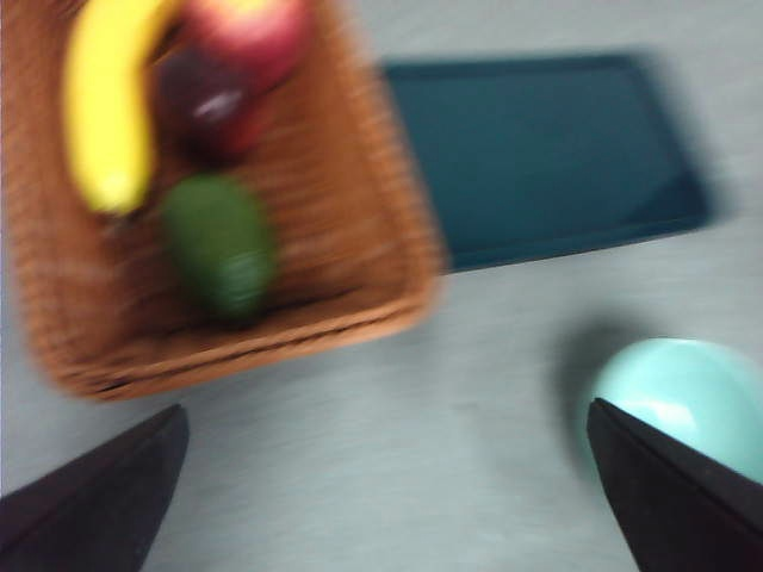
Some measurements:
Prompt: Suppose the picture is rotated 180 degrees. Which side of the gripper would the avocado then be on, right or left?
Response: right

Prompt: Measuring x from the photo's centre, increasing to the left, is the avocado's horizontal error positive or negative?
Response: positive

